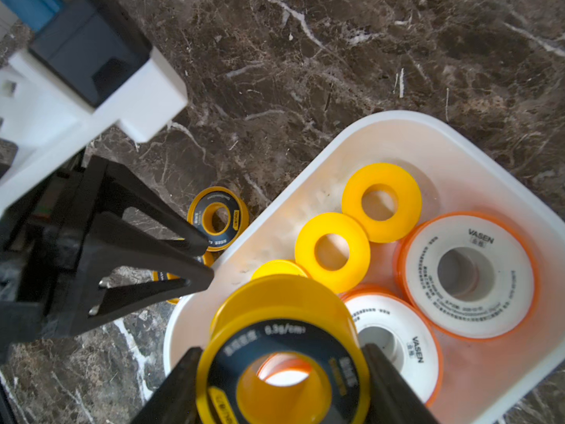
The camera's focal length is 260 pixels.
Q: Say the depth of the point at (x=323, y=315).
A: 76mm
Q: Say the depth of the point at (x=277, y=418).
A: 86mm
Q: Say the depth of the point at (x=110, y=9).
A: 87mm
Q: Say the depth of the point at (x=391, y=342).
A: 167mm
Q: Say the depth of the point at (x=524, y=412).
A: 186mm
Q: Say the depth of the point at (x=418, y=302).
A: 165mm
